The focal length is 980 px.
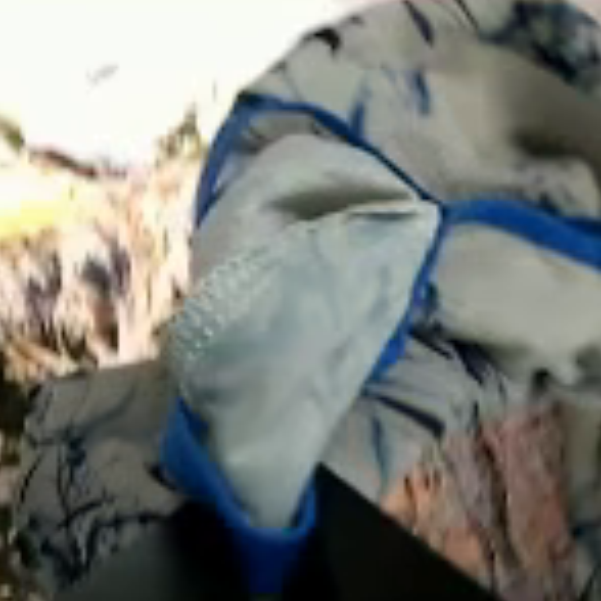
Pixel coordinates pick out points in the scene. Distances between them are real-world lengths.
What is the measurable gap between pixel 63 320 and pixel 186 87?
0.380 feet

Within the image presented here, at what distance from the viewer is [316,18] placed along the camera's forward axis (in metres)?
0.46

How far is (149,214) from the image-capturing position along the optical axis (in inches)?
16.54

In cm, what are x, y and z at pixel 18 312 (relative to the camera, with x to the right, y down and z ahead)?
(-11.6, 0.5, 39.8)

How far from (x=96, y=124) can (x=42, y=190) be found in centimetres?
3.7

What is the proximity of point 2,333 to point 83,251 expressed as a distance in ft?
0.16

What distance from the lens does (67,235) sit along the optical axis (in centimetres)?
40.7

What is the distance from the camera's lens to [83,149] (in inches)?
16.25

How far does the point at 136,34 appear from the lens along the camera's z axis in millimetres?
426

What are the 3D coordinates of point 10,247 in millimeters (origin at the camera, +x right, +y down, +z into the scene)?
(-119, -22, 399)

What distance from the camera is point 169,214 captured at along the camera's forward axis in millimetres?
423

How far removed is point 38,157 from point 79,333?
75 millimetres

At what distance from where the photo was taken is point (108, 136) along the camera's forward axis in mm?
418

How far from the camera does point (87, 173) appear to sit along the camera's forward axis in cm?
41.2

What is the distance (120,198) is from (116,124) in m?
0.03

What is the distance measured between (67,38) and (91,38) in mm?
10

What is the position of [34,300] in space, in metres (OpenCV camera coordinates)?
(-0.110, 0.000, 0.401)

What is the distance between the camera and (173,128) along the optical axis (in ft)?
1.40
